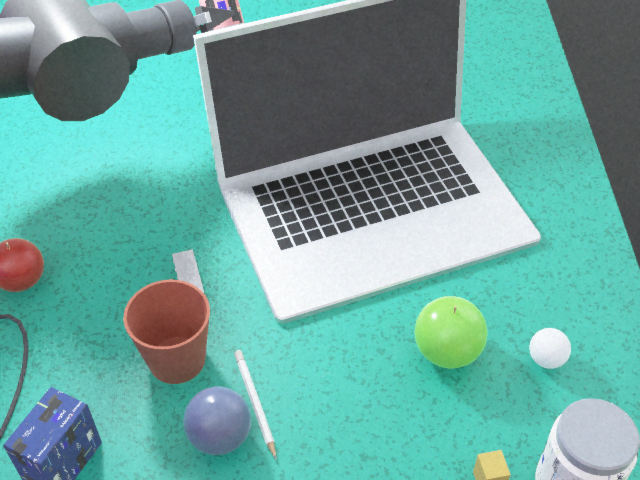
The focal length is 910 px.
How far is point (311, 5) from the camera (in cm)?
141.0
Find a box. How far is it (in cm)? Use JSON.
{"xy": [54, 439], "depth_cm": 83.7}
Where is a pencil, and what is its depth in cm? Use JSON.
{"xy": [255, 402], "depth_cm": 94.0}
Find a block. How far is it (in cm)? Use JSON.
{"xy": [491, 466], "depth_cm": 86.1}
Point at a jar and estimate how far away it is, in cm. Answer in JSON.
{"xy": [590, 444], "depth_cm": 80.1}
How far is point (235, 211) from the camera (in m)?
1.11
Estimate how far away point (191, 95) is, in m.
1.27
